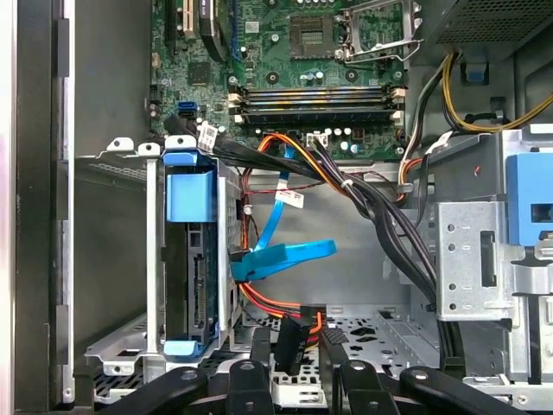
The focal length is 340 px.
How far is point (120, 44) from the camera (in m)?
0.278
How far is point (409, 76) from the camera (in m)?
0.332
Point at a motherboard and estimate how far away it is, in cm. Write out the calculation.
Location: (254, 68)
Edges: (152, 73), (405, 81)
Size in the image = sqrt((405 - 152)^2 + (81 - 73)^2) = 253 px
Real size ≈ 24.4 cm
Distance = focal length * real size / size in the image = 340 * 24.4 / 253 = 32.8 cm
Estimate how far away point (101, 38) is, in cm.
25.0
